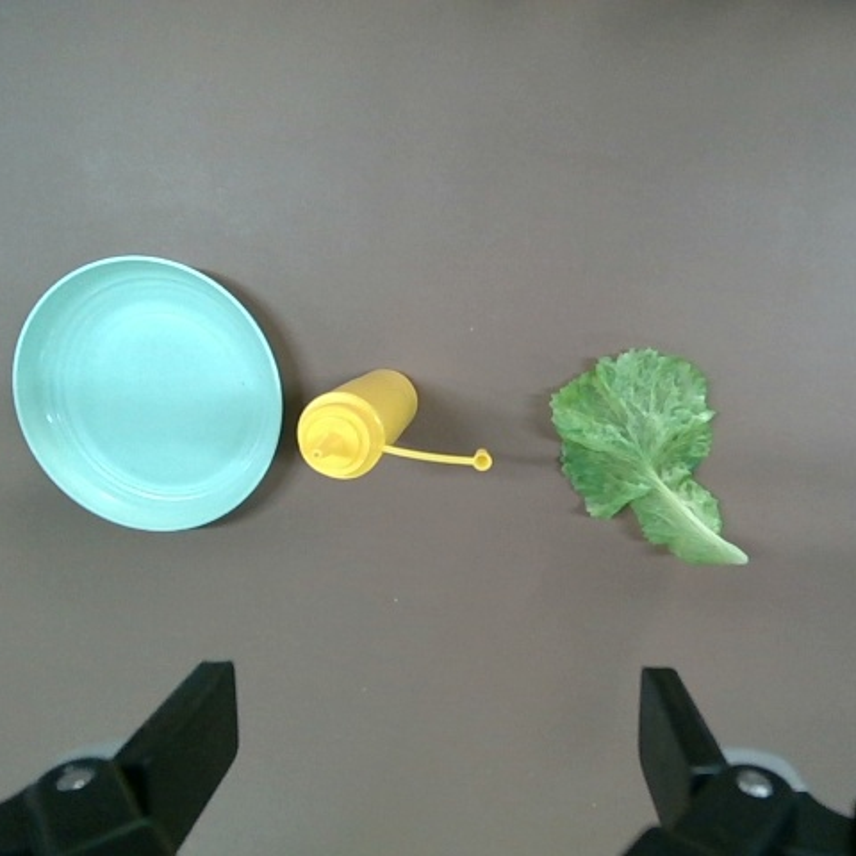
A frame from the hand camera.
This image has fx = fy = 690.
Input: Should I tell a person facing the camera to turn to their left from the green lettuce leaf at (633,418) to find the yellow squeeze bottle at (352,423)?
A: yes B: no
Output: B: no
Input: To pass between the green lettuce leaf at (633,418) and the yellow squeeze bottle at (352,423) without going around either, which side of the green lettuce leaf at (633,418) should the fingers skim past, left or right?
A: right B: left
Output: B: left
